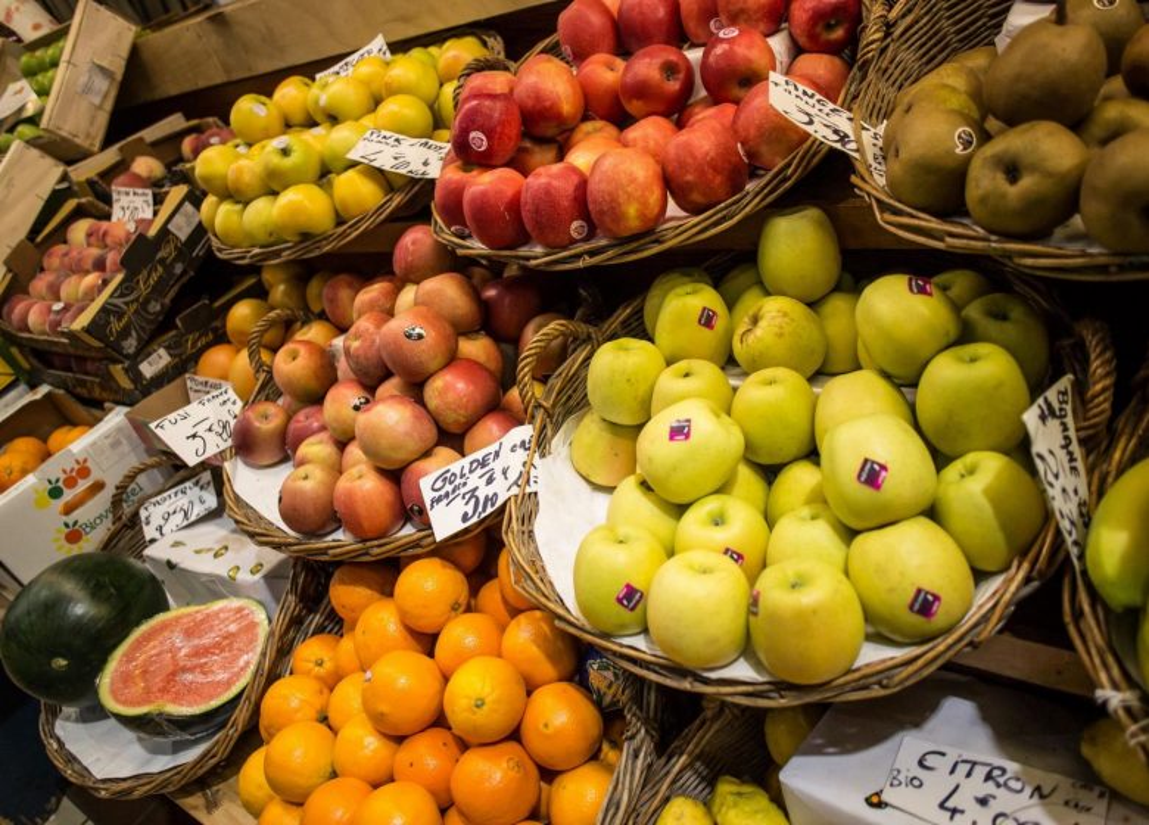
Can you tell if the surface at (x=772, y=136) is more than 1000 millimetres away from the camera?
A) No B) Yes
A)
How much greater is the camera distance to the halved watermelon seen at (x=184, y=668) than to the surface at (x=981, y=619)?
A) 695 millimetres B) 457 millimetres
B)
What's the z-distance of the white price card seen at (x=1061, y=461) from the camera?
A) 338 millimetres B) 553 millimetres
B)
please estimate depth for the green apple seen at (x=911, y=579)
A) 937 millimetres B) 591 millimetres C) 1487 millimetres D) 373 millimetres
B)
